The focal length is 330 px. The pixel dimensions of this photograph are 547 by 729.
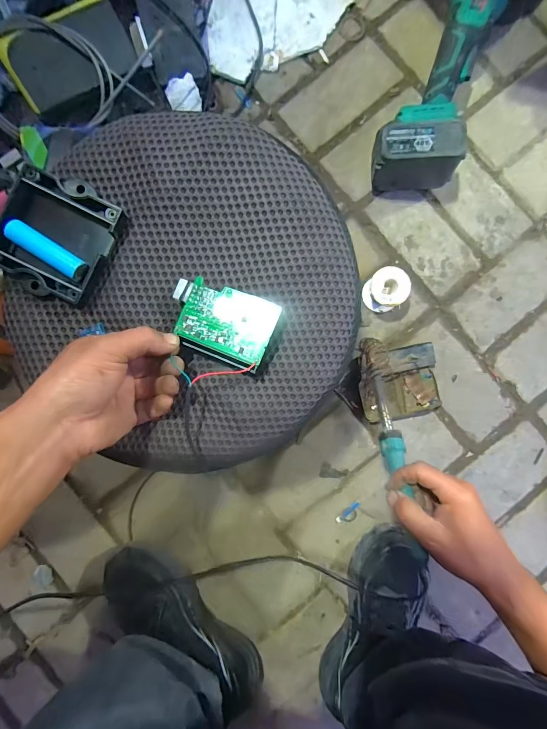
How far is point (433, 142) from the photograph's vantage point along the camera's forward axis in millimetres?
428

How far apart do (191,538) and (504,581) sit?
0.398m

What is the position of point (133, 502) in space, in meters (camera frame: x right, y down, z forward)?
(-0.213, 0.211, 0.510)

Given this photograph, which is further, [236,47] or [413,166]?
[236,47]

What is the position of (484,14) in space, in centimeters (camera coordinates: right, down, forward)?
(27.7, -46.0, 43.8)

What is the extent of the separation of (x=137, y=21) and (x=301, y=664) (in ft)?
3.038

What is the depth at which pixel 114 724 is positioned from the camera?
27.3 centimetres

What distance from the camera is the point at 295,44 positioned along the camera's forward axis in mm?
508

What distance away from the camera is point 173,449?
0.292 meters

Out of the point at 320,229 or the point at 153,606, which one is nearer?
the point at 320,229

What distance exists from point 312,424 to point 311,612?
282 millimetres

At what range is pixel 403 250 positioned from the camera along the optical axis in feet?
1.670

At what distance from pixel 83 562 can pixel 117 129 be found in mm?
578

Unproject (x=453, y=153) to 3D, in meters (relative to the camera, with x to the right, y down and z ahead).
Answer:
(0.230, -0.269, 0.426)

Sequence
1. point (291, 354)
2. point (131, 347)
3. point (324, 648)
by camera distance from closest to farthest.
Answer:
point (131, 347)
point (291, 354)
point (324, 648)

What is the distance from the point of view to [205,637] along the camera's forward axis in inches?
17.19

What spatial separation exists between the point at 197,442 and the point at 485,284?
0.481 metres

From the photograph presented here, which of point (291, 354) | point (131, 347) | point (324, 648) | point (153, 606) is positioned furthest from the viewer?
point (324, 648)

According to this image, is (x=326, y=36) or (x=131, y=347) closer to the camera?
(x=131, y=347)

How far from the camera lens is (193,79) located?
480 millimetres

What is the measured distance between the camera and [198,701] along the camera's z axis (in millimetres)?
347

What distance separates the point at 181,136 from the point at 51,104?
322 millimetres

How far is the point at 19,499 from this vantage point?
0.681 ft
